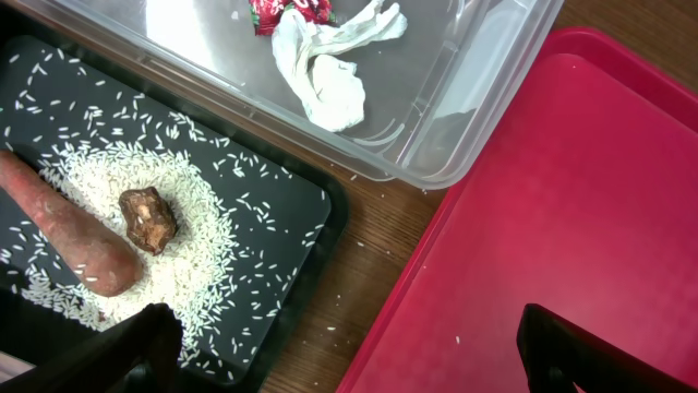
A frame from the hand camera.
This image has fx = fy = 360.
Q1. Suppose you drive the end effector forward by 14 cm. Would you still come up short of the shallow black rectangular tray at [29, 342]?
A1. No.

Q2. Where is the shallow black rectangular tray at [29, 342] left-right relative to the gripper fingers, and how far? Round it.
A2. For the shallow black rectangular tray at [29, 342]: 9 in left.

